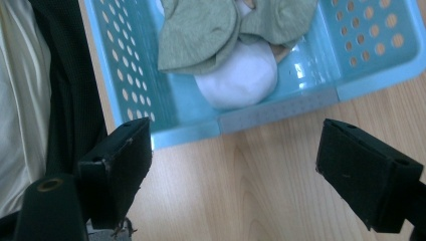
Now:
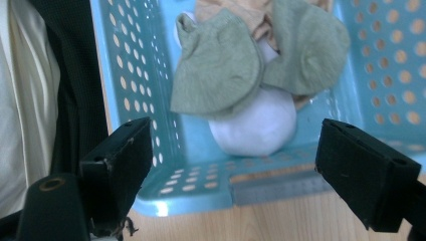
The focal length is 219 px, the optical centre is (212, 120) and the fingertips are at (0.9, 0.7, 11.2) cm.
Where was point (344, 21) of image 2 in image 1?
out of view
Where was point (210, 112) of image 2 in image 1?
[195, 65]
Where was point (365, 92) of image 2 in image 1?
[338, 40]
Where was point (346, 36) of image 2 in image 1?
out of view
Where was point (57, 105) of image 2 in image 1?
[50, 82]
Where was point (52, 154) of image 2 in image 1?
[48, 131]
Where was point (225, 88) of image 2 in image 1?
[207, 41]
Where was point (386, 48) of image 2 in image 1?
out of view
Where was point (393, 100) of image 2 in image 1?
[362, 39]
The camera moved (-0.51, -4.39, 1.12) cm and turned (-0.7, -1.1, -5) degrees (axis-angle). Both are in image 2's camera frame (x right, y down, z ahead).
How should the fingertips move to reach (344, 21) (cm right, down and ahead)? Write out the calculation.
In image 1: out of view, so can't triangulate
Depth by eye ≈ 20.6 cm
Right of the camera = (x - centre x) × depth / focal length = (344 - 212) × 20.6 / 219 = 12.4 cm
Down from the camera = (y - centre y) × depth / focal length = (21 - 120) × 20.6 / 219 = -9.3 cm
From the fingertips = (right, down, depth) - fingertips = (12.4, -9.3, 20.6) - (0.9, 0.7, 11.2) = (11.5, -10.0, 9.4) cm
If I closed now, would that point be between the fingertips? no
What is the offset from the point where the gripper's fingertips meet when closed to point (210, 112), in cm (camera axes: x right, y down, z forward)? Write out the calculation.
In image 1: (195, 65)
Lens distortion: small
Without the rotation = (195, 65) rotated by (0.7, 1.1, 5) degrees = (204, 61)
Parallax in y = 61 - 112 = -51 px
Pixels from centre = 61 - 120 = -59 px
Depth = (focal length × move down - pixels from centre × move ahead) / parallax = (219 × (-4.39) - (-59) × 1.12) / (-51) = (-961.41 - (-66.08)) / (-51) = -895.33 / (-51) = 17.6 cm
Right of the camera = (x - centre x) × depth / focal length = (210 - 212) × 17.6 / 219 = -0.2 cm
Down from the camera = (y - centre y) × depth / focal length = (112 - 120) × 17.6 / 219 = -0.6 cm
From the fingertips = (right, down, depth) - fingertips = (-0.2, -0.6, 17.6) - (0.9, 0.7, 11.2) = (-1.1, -1.3, 6.4) cm
If I closed now, would that point be between the fingertips? no
